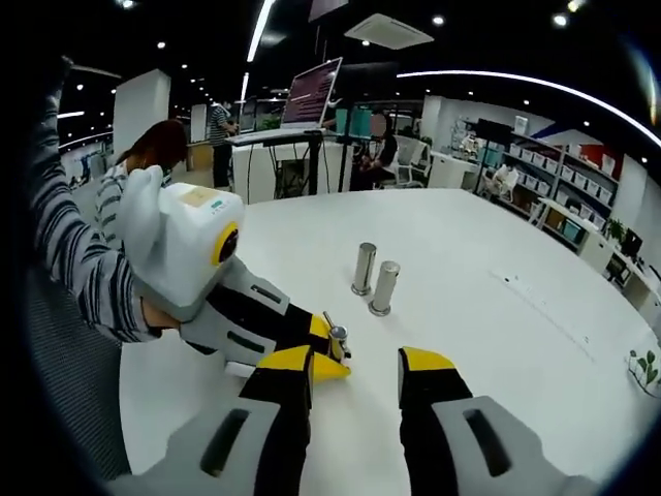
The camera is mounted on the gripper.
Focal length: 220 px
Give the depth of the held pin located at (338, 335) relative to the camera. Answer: It's 0.14 metres away.
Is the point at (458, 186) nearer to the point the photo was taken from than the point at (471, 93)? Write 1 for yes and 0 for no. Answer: 1
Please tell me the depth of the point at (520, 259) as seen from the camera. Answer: Approximately 0.39 metres.
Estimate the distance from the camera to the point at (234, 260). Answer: It's 0.16 metres away.
